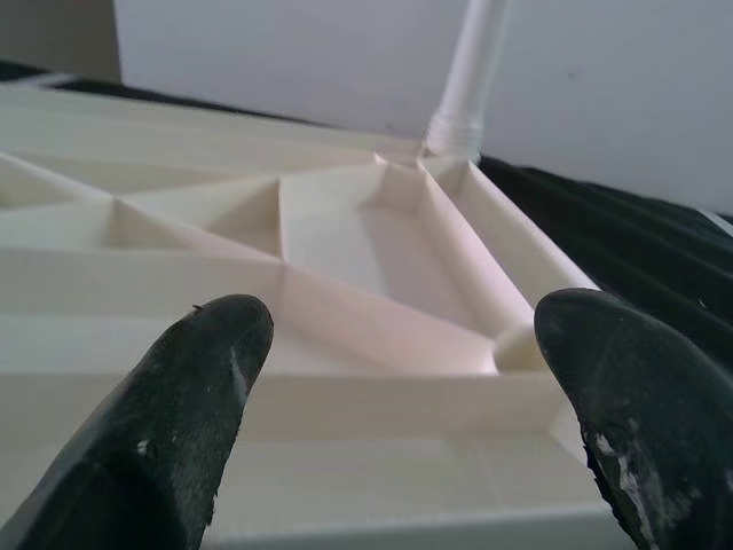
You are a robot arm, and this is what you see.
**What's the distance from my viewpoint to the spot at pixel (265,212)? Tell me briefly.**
Depth: 27.4 cm.

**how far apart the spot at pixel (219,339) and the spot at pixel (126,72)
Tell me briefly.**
Straight line: 56.1 cm.

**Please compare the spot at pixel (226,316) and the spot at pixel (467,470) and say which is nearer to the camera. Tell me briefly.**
The spot at pixel (226,316) sits closer.

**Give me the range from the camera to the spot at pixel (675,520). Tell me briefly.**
It's roughly 6.2 cm from the lens.

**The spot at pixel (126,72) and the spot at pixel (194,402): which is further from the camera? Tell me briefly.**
It would be the spot at pixel (126,72).

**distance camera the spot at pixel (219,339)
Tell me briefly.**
Looks like 7.7 cm.

